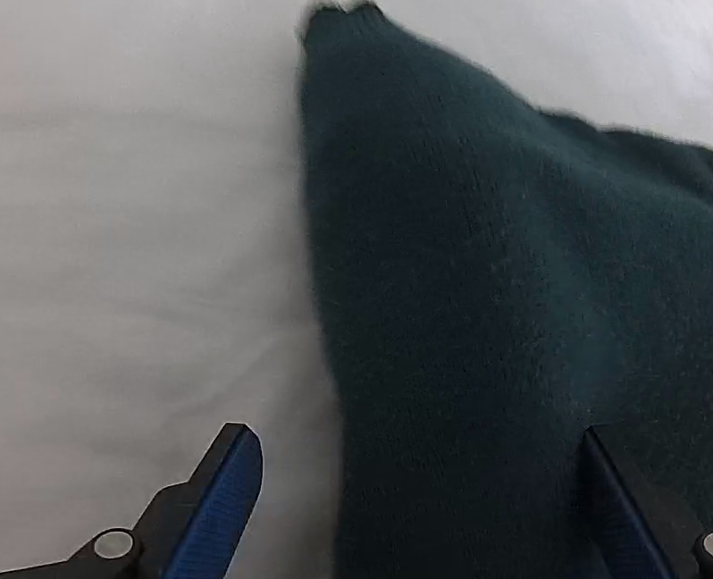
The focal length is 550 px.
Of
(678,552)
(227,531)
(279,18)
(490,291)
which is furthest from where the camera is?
(279,18)

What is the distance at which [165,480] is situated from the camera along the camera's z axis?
0.135 meters

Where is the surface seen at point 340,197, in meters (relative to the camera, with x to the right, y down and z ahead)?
(-0.005, -0.028, 0.165)

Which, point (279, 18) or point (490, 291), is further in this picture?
point (279, 18)

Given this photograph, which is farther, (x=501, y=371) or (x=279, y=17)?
(x=279, y=17)

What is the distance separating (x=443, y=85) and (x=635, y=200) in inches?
2.91

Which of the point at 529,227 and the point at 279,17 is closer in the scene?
the point at 529,227

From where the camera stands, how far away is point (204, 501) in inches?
3.52

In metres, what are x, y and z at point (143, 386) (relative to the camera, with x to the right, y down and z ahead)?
(-0.061, 0.027, 0.148)

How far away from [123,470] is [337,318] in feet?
0.239

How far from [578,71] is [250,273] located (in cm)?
21.1

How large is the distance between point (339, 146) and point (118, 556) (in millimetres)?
137

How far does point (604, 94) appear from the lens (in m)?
0.260

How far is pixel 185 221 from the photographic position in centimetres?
17.8

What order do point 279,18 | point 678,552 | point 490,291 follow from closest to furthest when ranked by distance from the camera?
1. point 678,552
2. point 490,291
3. point 279,18

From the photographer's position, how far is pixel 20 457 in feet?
0.423

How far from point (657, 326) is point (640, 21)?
0.300 metres

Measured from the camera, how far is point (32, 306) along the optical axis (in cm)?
15.1

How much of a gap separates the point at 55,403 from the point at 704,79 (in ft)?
1.299

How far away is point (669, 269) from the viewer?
148mm

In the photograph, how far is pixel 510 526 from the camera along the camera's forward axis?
0.345ft

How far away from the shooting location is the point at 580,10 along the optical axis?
309 mm

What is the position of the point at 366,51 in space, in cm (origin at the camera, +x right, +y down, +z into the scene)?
(0.2, -8.9, 19.4)
